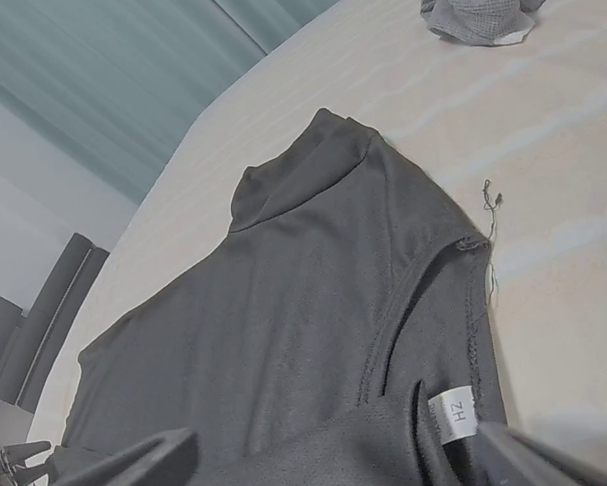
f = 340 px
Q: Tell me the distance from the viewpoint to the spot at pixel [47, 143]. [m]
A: 2.111
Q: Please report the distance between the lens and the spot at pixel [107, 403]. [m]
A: 0.360
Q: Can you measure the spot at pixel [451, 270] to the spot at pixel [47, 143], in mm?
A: 2873
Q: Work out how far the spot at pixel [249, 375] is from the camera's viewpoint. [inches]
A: 8.4
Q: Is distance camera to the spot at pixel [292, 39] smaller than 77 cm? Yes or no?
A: No
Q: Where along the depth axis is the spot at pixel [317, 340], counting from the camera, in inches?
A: 7.5
